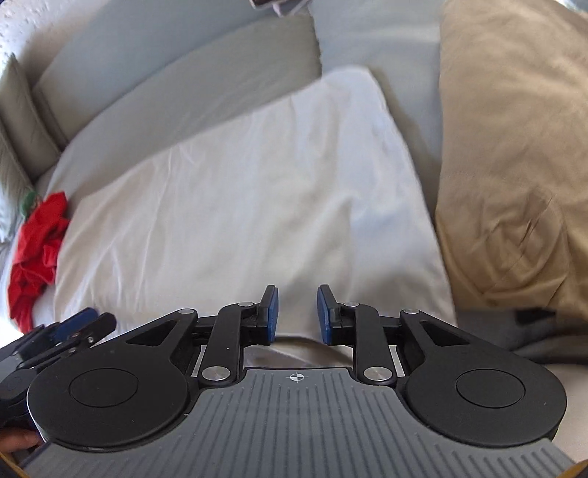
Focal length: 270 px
The distance between the lens and the tan cloth at x=514, y=146 is 11.2cm.
The Euclidean distance from the tan cloth at x=514, y=146 to the point at x=493, y=231 measures 5.1cm.
The camera is separated from the point at x=124, y=120 by 48.1cm.
The point at x=151, y=303 has a depth from the camera of 23.6cm.
